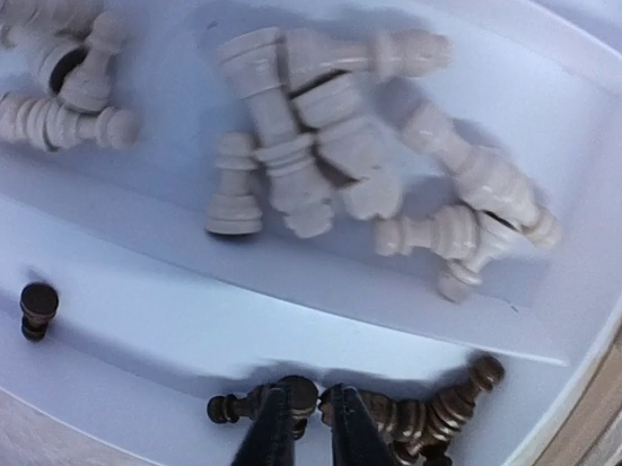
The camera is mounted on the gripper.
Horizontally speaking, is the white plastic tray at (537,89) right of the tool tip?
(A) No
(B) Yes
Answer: (B)
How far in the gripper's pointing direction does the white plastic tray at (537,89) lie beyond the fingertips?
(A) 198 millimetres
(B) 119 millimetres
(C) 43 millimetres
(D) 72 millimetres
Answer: (C)
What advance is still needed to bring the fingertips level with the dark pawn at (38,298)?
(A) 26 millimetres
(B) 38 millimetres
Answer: (B)
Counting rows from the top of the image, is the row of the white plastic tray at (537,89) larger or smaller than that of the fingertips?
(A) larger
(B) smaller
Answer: (B)
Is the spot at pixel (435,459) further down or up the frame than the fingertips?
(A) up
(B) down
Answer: (B)
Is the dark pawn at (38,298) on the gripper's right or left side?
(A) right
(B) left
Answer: (B)
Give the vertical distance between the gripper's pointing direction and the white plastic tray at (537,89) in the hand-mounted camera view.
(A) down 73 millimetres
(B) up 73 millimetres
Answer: (B)
